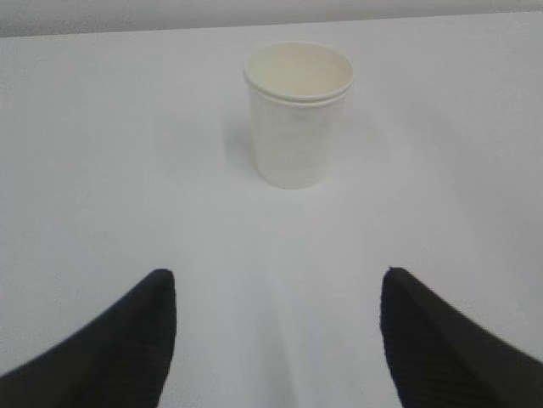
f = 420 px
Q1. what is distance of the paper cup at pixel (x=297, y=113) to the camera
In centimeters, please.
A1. 25.2 centimeters

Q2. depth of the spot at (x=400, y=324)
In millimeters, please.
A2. 104 millimeters

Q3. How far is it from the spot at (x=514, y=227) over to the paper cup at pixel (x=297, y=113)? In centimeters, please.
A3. 17.0 centimeters

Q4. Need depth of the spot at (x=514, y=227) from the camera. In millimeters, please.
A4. 287 millimeters

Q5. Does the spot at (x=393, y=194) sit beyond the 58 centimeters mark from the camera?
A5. Nope

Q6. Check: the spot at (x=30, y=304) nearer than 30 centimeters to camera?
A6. Yep

